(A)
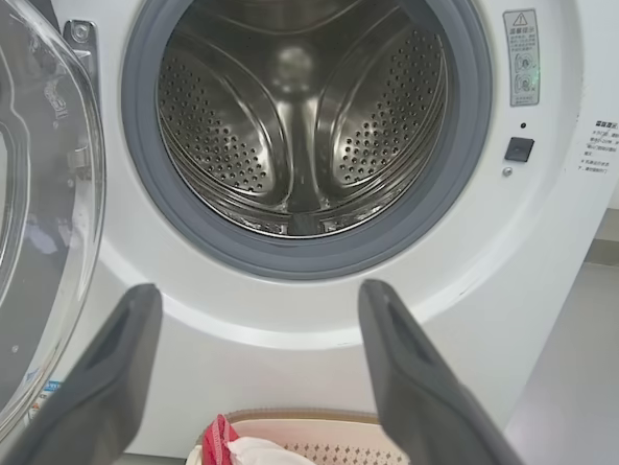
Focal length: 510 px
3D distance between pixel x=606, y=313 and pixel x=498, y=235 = 0.82 meters
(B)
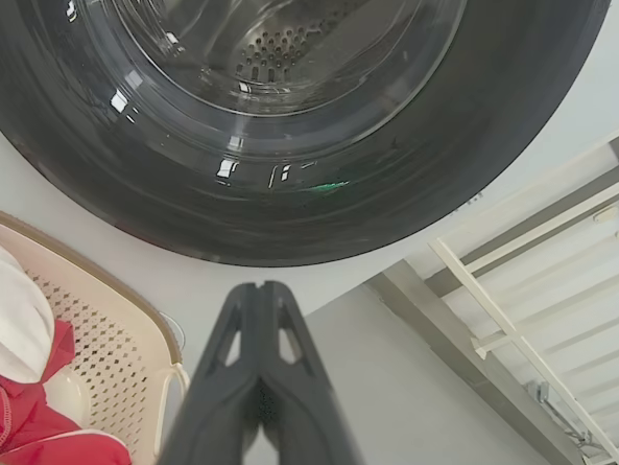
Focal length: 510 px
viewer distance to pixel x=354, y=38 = 0.43 meters
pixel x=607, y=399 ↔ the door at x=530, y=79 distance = 2.06 meters
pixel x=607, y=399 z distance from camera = 2.05 meters
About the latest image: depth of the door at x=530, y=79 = 0.39 meters
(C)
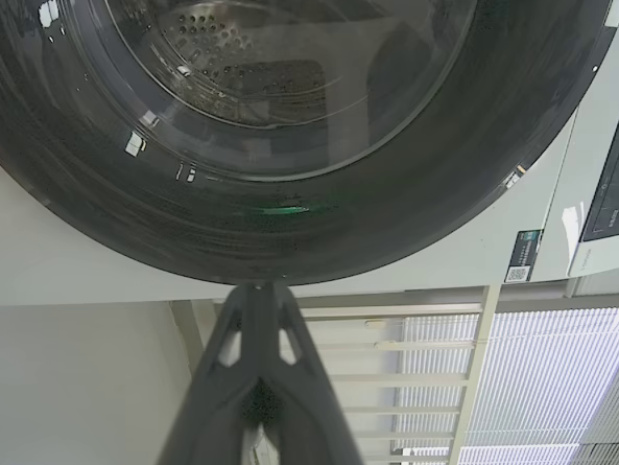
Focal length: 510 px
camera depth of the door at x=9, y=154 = 0.38 meters
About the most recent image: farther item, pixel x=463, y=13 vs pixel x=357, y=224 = Pixel x=357, y=224
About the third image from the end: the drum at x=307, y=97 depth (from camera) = 0.78 meters
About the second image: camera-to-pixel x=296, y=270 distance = 0.54 meters
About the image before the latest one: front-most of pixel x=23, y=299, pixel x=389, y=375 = Pixel x=23, y=299
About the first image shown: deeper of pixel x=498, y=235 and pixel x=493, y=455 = Pixel x=498, y=235
